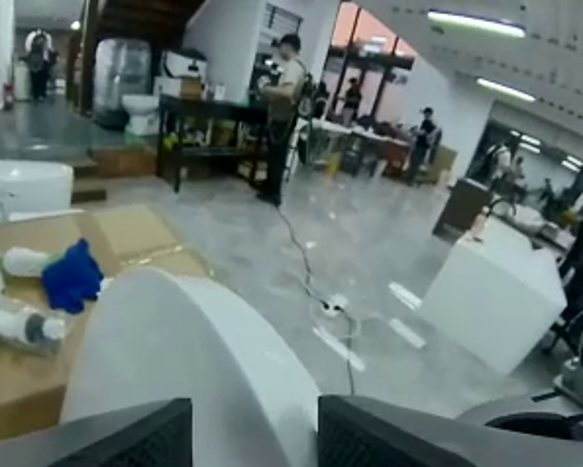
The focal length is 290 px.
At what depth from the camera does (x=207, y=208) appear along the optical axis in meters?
2.500

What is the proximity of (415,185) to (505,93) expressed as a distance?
8.057ft

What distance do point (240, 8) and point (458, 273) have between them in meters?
3.592

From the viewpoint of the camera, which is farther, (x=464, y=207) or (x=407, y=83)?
(x=407, y=83)

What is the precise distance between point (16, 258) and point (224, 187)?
2645mm

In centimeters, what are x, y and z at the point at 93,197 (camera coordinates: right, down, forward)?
(-157.7, -31.8, 207.8)

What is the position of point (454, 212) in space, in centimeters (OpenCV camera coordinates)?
(191.4, -25.8, 336.8)

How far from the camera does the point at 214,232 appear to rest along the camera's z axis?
217.4 centimetres

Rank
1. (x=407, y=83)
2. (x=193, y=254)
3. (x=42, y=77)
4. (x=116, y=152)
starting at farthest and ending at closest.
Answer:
(x=407, y=83)
(x=42, y=77)
(x=116, y=152)
(x=193, y=254)

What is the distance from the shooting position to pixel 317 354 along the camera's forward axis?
1380 millimetres

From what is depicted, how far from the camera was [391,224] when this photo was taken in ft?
10.896

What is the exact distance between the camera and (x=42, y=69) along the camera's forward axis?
360.3 centimetres

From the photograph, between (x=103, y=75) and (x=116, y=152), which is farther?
(x=103, y=75)

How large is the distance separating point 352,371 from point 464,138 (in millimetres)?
5619

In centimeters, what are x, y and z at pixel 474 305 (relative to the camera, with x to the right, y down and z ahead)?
(112.0, 41.6, 167.9)

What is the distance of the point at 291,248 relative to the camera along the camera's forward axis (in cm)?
225.0

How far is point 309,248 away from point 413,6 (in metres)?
3.884

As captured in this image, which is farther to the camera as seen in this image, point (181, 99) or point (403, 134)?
point (403, 134)

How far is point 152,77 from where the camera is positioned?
326.0cm

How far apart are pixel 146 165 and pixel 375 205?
279.3 centimetres

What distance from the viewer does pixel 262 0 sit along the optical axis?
2920mm

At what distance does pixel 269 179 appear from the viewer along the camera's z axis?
2976mm

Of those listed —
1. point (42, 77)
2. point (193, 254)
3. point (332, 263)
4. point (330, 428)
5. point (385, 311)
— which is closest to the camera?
point (330, 428)
